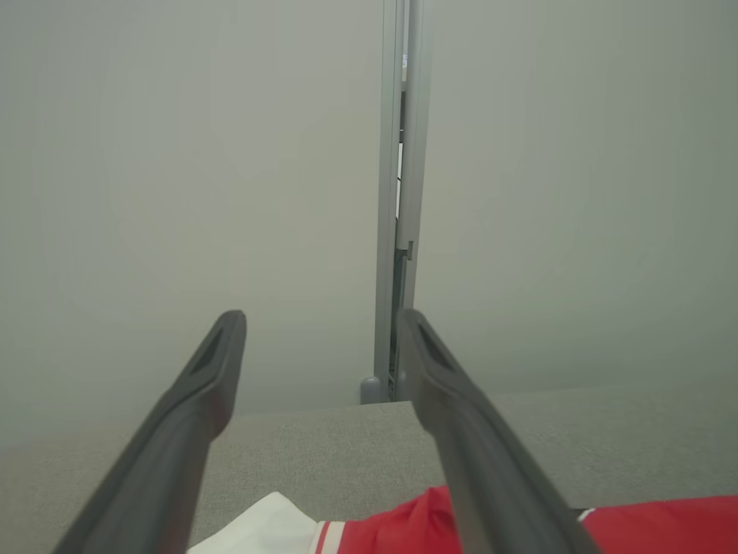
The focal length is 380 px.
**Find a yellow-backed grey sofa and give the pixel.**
not in the image

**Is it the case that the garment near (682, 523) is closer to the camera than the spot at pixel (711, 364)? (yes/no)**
yes

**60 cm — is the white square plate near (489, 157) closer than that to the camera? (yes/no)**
not in view

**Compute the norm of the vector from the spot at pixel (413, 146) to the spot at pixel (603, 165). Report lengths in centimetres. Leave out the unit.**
34.0

